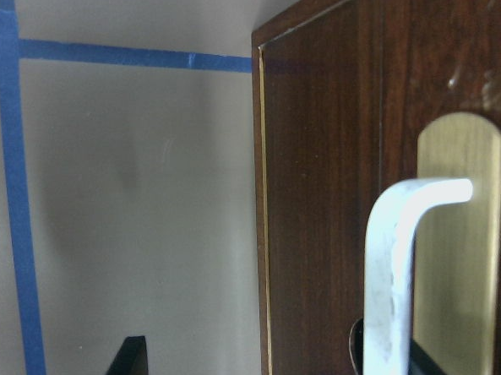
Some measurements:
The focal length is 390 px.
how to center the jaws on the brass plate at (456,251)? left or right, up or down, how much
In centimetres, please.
right: 6.1, then up: 4.5
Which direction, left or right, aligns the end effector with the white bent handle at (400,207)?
right
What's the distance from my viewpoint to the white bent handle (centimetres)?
11.7
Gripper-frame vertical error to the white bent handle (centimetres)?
up: 6.1
